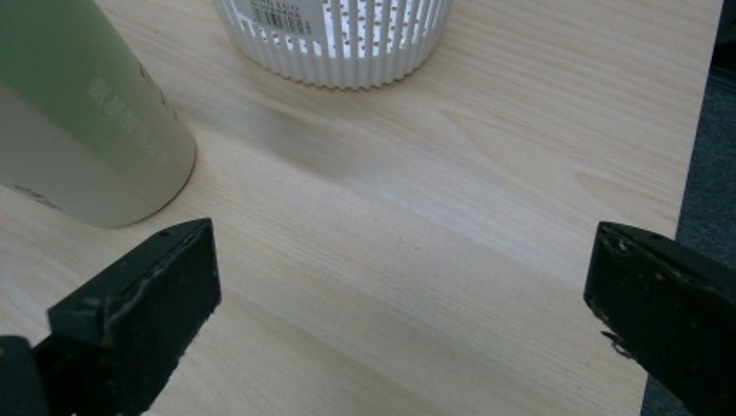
- If I drew a straight line from the basket at (348, 42) to the bottle at (89, 122), how long would it be? (Unit: centimeters) Tell me briefly.
- Estimated: 12.7 cm.
- Range to the basket at (348, 42)? (Unit: centimeters) Tell me briefly.
- The basket at (348, 42) sits about 20.3 cm away.
- distance pixel (19, 84) and pixel (58, 170)
(Unit: centimeters) Tell me briefly.
- ~4.2 cm
